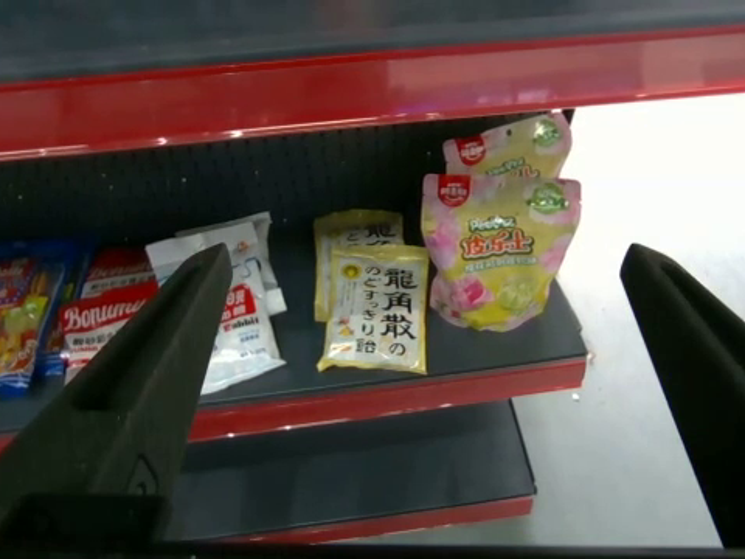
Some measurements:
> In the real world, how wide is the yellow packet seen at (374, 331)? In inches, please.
About 4.7in across.
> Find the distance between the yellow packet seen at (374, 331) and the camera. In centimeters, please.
I'd estimate 63.5cm.
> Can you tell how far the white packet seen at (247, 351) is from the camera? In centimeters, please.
Maybe 62.2cm.
